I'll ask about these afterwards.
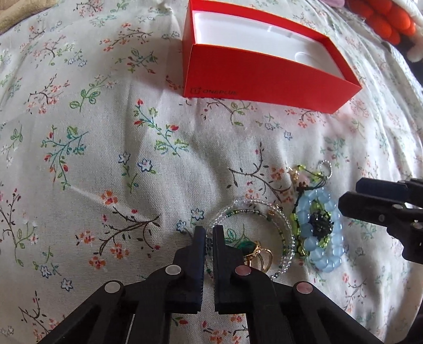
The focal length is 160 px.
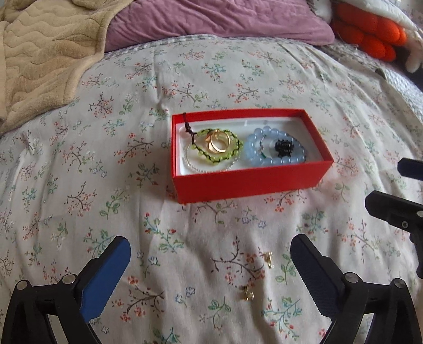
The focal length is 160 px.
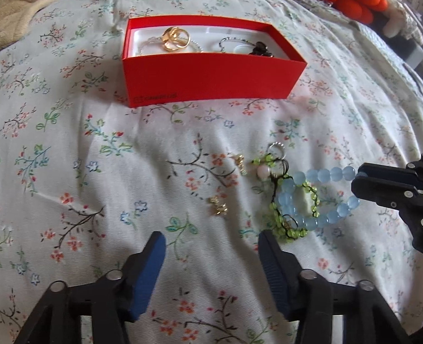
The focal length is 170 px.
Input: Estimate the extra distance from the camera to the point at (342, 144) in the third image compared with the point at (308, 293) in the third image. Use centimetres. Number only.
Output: 13.7
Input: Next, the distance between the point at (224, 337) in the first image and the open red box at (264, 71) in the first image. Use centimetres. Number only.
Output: 20.1
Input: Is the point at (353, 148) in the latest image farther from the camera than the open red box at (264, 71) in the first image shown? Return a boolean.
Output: true
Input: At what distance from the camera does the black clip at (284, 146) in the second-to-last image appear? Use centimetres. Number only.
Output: 21.8
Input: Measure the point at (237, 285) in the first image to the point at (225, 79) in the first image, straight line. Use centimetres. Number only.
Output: 14.3
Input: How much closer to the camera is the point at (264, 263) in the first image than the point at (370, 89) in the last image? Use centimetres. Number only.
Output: 16.1
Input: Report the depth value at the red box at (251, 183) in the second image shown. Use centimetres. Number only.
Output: 20.5
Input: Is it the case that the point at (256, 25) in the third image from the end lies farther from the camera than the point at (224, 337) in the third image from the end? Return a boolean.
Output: true
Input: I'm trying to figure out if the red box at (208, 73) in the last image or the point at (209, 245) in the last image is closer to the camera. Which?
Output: point at (209, 245) in the last image
